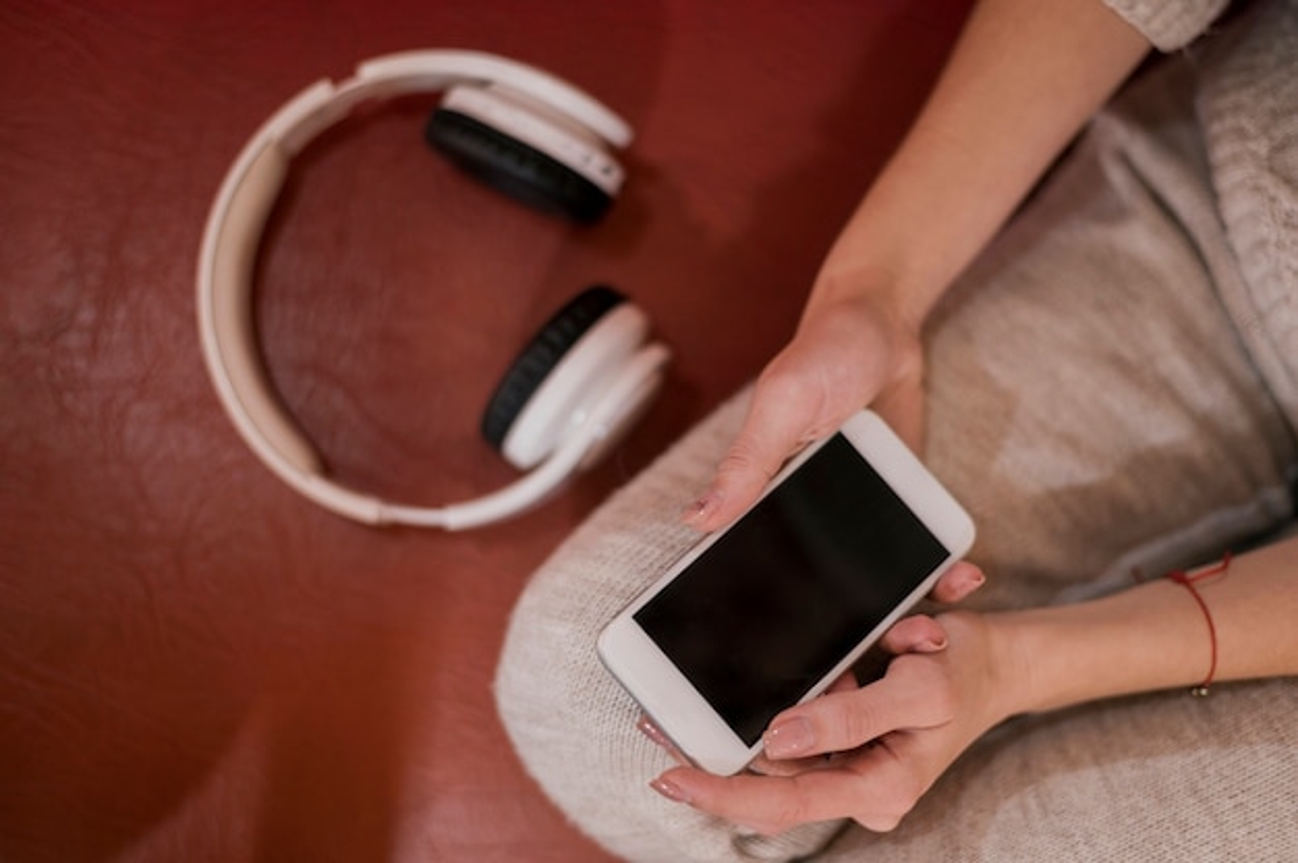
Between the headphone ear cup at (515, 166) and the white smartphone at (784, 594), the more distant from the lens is the headphone ear cup.
